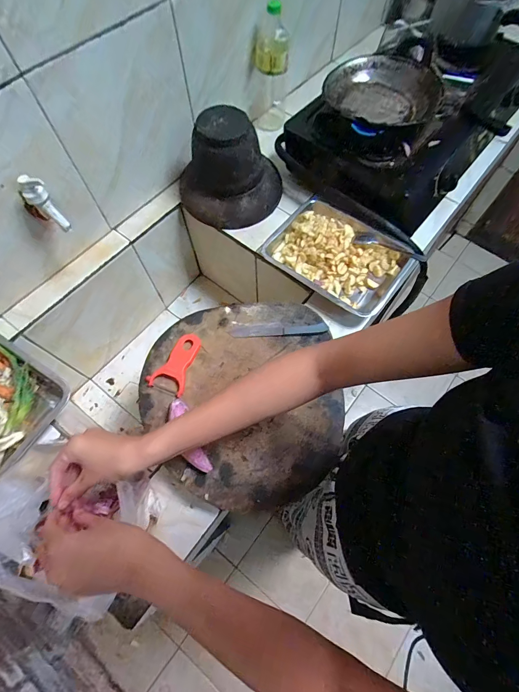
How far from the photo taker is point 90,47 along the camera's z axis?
1.800 ft

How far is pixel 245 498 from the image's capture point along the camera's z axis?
1.571 ft

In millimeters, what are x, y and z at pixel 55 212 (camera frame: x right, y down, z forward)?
(-347, -224, 577)

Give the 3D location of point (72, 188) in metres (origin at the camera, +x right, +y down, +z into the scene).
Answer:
(-0.359, -0.300, 0.654)

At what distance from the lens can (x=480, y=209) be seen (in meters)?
1.507

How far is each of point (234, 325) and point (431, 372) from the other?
0.377 metres

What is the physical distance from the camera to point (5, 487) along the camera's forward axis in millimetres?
453

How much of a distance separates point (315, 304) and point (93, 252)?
1.668 feet

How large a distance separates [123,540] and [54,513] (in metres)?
0.103

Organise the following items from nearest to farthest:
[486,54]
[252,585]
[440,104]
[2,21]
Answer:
[2,21]
[440,104]
[486,54]
[252,585]

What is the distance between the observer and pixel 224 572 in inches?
43.47

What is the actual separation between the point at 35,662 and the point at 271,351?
44.23 inches

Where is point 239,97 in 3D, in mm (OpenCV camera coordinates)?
(-47, -601, 821)

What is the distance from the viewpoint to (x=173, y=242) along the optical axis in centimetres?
87.9

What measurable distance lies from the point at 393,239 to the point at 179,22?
0.566m

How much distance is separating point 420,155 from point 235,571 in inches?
53.65

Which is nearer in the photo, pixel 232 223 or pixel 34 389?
pixel 34 389

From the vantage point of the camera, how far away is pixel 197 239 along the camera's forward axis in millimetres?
895

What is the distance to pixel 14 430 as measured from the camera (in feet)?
1.843

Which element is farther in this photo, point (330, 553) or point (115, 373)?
point (115, 373)

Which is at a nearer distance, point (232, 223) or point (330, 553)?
point (330, 553)

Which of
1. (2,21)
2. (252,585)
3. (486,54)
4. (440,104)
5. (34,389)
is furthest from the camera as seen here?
(252,585)

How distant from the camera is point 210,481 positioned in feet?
1.598
